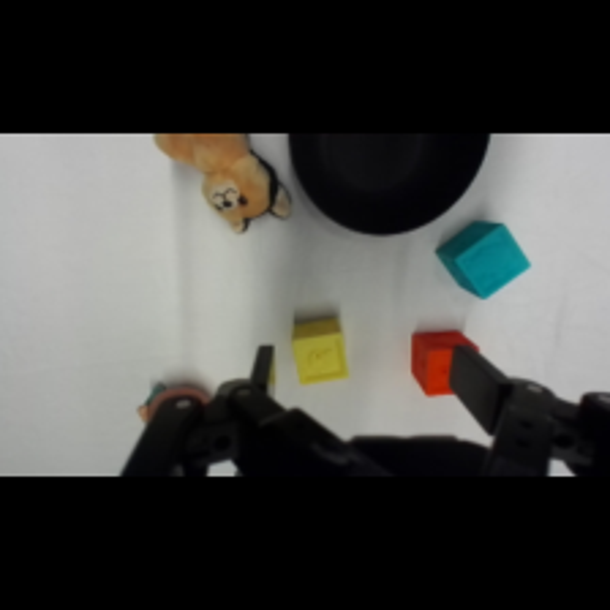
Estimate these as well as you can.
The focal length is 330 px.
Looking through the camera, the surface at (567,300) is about 39.7 centimetres away.
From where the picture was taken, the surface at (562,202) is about 36.4 centimetres away.
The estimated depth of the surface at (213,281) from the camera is 39.4 centimetres.
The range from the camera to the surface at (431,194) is 32.7 centimetres.
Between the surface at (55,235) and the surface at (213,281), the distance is 18.6 centimetres.
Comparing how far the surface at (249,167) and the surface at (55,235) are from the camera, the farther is the surface at (55,235).
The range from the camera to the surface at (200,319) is 40.8 centimetres.
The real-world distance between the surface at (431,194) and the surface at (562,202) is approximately 16.3 centimetres.
